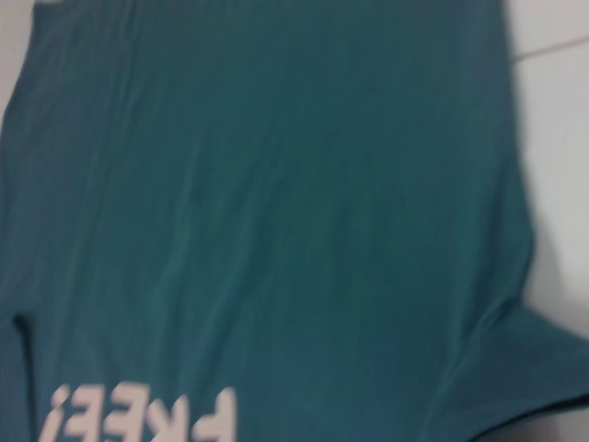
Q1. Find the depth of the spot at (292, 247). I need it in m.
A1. 0.363 m

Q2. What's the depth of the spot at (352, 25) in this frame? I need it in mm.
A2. 412 mm

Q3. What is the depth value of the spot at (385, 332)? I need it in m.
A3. 0.309 m

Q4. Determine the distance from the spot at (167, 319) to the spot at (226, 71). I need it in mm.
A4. 207 mm

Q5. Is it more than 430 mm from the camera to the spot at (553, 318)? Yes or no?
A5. no

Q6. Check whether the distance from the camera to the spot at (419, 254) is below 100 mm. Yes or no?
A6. no

